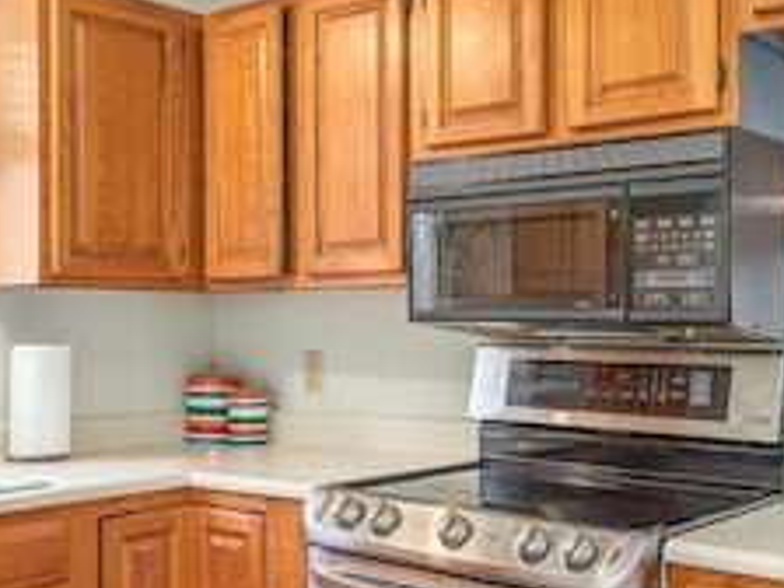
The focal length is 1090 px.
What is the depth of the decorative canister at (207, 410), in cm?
322.3
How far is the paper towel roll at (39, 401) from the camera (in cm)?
282.0
